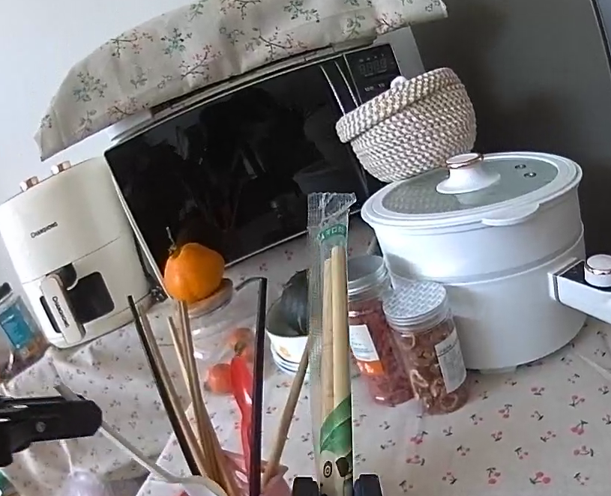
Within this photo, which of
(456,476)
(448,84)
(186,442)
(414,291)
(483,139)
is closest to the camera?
(186,442)

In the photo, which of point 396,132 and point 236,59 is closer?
point 396,132

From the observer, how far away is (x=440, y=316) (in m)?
0.377

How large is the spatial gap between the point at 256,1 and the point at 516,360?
0.562m

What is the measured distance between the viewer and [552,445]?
0.321 metres

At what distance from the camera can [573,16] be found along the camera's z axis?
0.477 metres

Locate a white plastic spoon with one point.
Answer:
(203, 494)

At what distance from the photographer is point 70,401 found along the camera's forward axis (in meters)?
0.202

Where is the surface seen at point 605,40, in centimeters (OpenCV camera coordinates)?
(34.8, -28.6, 44.5)

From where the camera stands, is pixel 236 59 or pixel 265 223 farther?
pixel 265 223

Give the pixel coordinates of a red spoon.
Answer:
(246, 387)

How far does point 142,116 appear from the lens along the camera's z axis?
1.999 ft

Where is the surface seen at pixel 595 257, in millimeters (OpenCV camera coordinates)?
(245, -6, 342)

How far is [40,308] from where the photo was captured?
28.08 inches

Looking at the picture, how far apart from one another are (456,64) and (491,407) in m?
0.679

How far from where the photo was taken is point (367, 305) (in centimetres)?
41.6

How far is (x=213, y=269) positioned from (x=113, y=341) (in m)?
0.292

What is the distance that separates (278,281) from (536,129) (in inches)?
19.08

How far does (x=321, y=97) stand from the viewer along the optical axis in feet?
2.142
